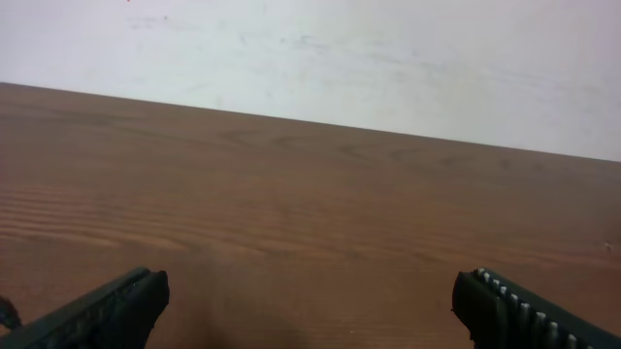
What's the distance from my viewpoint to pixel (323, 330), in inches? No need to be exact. Somewhere near 10 in.
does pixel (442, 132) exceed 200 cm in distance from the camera no
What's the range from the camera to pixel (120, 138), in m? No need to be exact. Roughly 0.45 m from the viewpoint.
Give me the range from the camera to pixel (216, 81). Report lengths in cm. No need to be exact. 56 cm from the camera.
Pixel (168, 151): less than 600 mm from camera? yes
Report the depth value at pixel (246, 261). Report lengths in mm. Somewhere near 306 mm.
